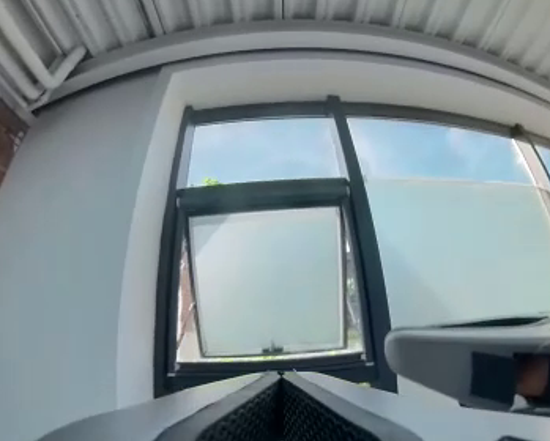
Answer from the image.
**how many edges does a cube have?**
12 edges

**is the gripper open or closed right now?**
it looks closed

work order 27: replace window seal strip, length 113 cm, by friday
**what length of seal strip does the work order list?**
113 cm

**How far off is pixel column 323, row 109 from whoever took this picture?**
Around 1.52 m.

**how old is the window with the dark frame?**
i can't tell its age from a photo.

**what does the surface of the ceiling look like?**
it's ribbed, with raised ridges running across pale panels.

**Checking: how far is the spot near column 263, row 279 from my camera right now?**
Around 1.22 m.

